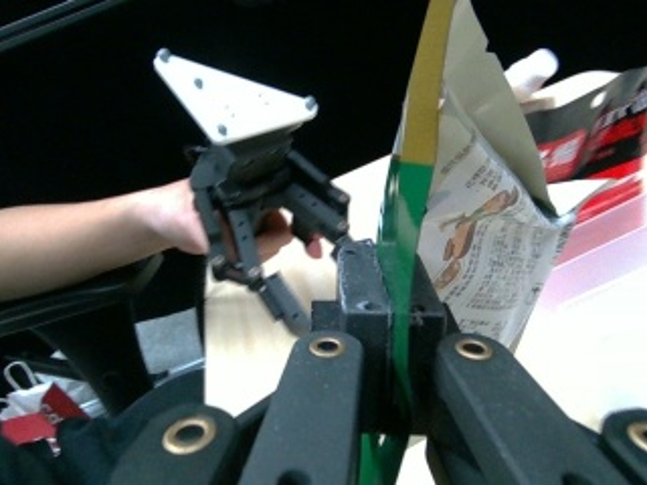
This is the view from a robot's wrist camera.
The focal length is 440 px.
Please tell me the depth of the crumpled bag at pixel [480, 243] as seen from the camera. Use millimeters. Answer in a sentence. Along the camera's viewing axis, the crumpled bag at pixel [480, 243] is 123 mm out.
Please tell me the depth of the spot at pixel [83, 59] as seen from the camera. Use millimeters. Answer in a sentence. Along the camera's viewing axis, the spot at pixel [83, 59] is 1004 mm out.
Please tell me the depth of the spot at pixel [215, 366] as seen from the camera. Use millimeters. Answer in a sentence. Along the camera's viewing axis, the spot at pixel [215, 366] is 371 mm out.
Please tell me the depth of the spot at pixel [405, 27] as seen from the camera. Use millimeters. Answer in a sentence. Along the camera's viewing axis, the spot at pixel [405, 27] is 1031 mm out.
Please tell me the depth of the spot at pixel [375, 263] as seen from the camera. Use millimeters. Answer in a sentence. Along the camera's viewing axis, the spot at pixel [375, 263] is 98 mm out.
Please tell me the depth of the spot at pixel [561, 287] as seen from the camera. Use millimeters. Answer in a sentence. Along the camera's viewing axis, the spot at pixel [561, 287] is 268 mm out.
